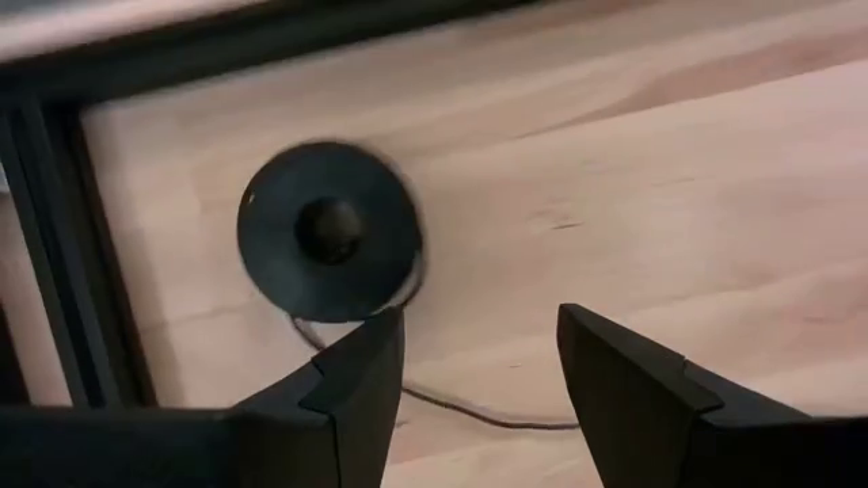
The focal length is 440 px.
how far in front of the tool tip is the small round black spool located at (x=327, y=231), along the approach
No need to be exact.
About 8 centimeters, forward only.
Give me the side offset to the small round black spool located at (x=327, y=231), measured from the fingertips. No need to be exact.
6 centimeters left, roughly.
